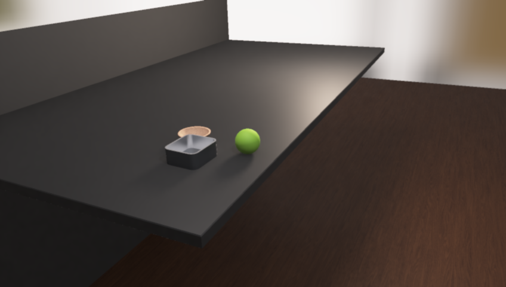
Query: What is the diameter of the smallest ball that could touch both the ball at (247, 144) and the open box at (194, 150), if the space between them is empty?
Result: ~5 centimeters
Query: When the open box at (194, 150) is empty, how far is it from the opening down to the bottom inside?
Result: ~4 centimeters
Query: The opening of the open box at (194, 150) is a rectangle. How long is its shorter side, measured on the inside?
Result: ~9 centimeters
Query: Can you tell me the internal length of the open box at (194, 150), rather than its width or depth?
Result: ~10 centimeters
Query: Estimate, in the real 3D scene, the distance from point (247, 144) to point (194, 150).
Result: ~16 centimeters
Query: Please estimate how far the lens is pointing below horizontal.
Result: ~23 deg
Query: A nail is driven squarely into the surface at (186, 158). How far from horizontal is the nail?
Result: ~0 deg
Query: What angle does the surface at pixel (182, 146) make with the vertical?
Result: ~0 deg
